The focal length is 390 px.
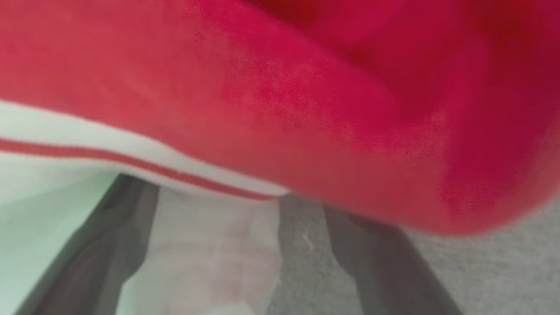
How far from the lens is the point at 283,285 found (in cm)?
10.8

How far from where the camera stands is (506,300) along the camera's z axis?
0.371ft

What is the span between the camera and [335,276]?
0.355 ft

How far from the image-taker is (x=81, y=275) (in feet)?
0.218

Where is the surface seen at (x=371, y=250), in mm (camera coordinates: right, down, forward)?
(17, 18, 78)

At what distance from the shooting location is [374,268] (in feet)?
0.249

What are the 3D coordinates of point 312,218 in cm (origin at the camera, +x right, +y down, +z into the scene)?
(0.8, 1.5, 10.2)

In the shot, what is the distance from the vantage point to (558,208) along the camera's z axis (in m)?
0.104

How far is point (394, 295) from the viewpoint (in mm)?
70

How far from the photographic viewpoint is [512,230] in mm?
106

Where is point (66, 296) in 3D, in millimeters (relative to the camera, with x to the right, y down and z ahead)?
(-35, 23, 63)

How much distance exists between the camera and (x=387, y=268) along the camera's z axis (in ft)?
0.242
